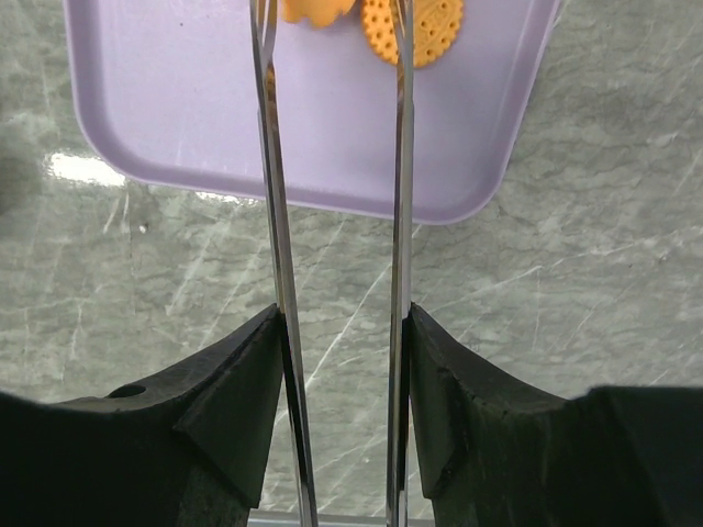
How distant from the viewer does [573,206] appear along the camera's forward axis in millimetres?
262

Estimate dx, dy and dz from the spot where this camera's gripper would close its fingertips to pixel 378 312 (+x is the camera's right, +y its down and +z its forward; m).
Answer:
(0.018, 0.016, 0.138)

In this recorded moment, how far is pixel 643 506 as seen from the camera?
0.096 ft

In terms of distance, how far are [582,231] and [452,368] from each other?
22.1cm

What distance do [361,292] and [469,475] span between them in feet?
0.724

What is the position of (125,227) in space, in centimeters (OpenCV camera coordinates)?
(-13.7, -2.0, 25.1)

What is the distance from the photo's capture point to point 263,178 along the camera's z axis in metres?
0.240

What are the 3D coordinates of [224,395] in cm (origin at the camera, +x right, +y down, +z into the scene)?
(-2.7, 2.7, 8.5)

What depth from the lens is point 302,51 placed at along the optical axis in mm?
213

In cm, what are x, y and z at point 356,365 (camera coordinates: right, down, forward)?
(-0.2, 7.4, 30.6)

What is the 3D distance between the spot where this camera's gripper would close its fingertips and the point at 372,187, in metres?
0.115

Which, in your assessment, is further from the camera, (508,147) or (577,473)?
(508,147)

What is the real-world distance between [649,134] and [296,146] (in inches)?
7.92

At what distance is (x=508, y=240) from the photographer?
0.884 ft

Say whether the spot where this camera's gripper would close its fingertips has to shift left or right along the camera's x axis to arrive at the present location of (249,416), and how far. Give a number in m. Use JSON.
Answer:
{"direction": "left", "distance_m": 0.021}

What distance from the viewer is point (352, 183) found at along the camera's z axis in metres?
0.245

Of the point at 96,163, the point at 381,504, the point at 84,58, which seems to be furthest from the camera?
the point at 381,504

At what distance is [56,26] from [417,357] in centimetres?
23.0

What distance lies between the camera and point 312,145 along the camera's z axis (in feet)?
0.768

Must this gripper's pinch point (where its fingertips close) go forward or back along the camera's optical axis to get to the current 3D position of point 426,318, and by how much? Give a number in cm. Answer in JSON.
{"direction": "back", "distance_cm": 2.1}

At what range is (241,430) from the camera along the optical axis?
97 millimetres

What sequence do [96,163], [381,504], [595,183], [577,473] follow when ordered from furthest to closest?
[381,504] > [595,183] > [96,163] > [577,473]

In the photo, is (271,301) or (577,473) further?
(271,301)

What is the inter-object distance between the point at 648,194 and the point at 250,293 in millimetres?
254

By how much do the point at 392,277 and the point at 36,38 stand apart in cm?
22.2

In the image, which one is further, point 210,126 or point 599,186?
point 599,186

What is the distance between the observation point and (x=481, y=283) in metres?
0.282
